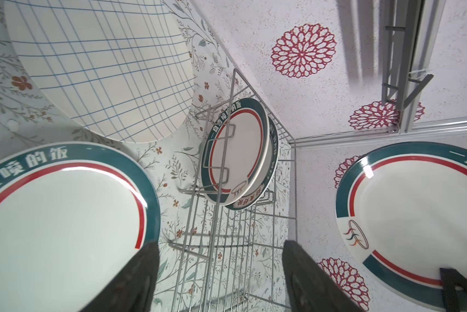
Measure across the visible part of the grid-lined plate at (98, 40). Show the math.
Physical size ≈ 24.8 cm
Edge pixels: (21, 62), (191, 62)
Size in the image = 191 - 21 = 170 px
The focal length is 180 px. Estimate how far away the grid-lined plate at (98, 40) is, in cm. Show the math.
Distance from the camera = focal length · physical size / size in the image = 180 · 24.8 / 170 = 26.3 cm
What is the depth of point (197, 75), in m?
0.41
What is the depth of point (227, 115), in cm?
37.3
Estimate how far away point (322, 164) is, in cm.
84.0
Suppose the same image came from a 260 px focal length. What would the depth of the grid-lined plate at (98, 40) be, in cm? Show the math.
Distance from the camera = focal length · physical size / size in the image = 260 · 24.8 / 170 = 37.9 cm
